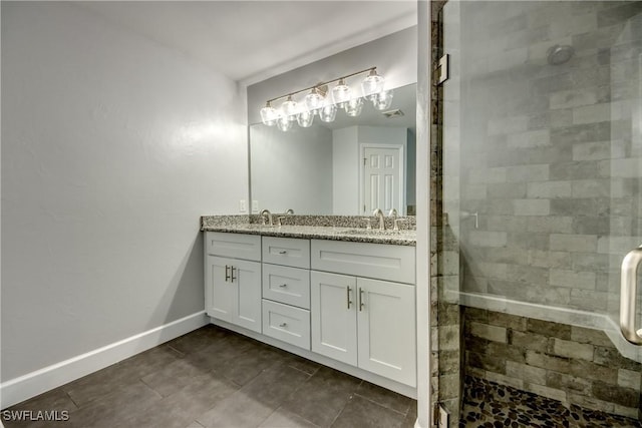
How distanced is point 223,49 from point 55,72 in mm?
1053

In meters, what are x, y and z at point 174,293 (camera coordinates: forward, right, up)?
(2.19, -1.15, -0.62)

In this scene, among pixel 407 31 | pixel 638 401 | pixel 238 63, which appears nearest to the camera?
pixel 638 401

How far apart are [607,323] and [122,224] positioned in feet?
9.34

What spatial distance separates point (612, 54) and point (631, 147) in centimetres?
48

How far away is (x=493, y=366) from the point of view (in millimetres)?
1636

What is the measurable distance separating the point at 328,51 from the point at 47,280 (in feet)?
7.84

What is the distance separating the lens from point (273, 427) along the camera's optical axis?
1.32 meters

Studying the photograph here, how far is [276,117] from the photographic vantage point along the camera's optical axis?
2.55 meters

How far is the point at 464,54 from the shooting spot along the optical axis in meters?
1.38

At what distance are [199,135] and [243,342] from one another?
5.55 feet

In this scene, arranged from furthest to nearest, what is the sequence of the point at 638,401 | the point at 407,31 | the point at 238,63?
1. the point at 238,63
2. the point at 407,31
3. the point at 638,401

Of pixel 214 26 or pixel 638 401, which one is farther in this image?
pixel 214 26

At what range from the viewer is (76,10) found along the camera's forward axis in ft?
5.47

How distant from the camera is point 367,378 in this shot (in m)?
1.65

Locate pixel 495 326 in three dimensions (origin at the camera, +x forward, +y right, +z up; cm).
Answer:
(163, 101, -65)

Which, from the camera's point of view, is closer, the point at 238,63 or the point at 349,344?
the point at 349,344

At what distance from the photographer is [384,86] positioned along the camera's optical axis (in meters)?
2.02

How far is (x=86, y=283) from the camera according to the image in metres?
1.74

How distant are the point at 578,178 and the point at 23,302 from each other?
3033 millimetres

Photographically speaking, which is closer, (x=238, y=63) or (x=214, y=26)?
(x=214, y=26)

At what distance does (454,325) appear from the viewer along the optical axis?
1.31 m

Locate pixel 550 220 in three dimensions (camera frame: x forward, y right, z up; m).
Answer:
(1.55, 1.27, -0.03)
